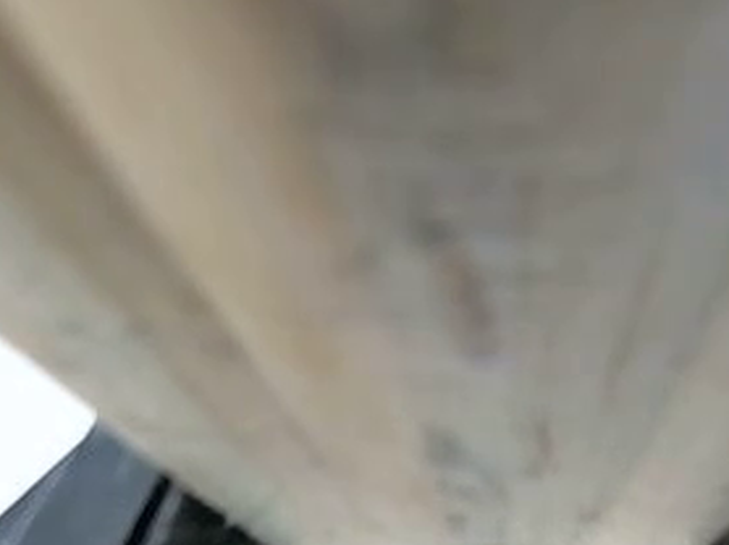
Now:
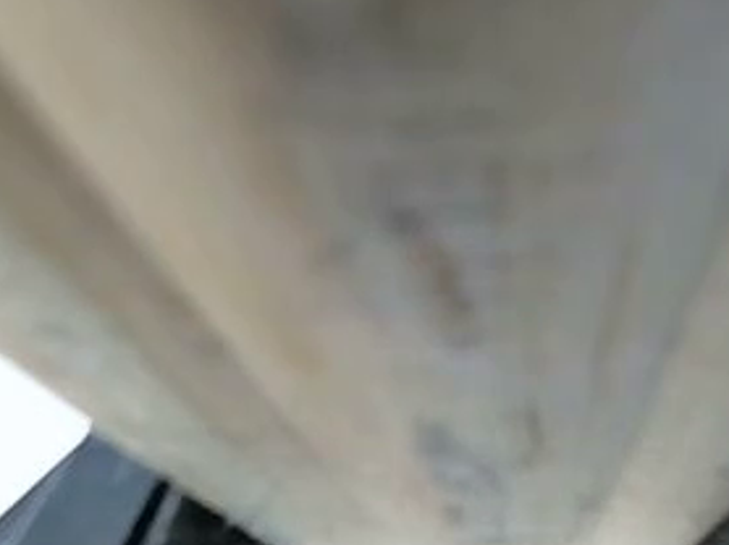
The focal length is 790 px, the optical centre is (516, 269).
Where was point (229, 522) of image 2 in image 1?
on the gripper
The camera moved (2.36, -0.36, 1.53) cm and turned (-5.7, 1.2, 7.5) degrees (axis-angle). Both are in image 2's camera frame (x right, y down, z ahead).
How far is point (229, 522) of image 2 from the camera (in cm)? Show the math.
Match in image 1: it moves with the camera, so can't triangulate
Depth ≈ 6.8 cm
